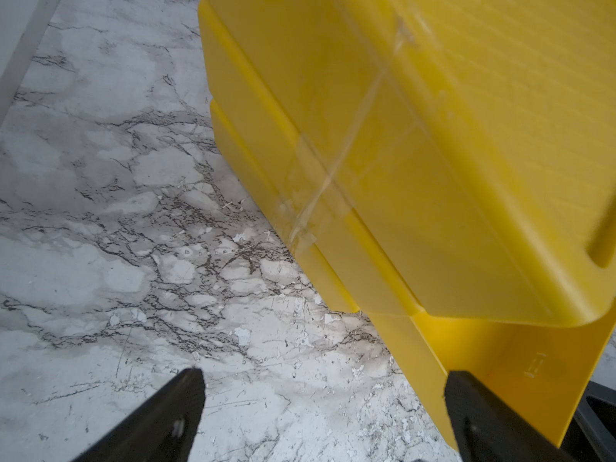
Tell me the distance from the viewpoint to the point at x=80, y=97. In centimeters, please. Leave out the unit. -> 26.3
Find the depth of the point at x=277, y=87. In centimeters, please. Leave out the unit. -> 12.7
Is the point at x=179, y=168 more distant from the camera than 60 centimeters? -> No.
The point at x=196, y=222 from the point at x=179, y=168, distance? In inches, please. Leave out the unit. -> 2.2
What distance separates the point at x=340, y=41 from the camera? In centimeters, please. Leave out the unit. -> 8.4
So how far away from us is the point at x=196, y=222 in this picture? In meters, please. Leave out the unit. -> 0.263
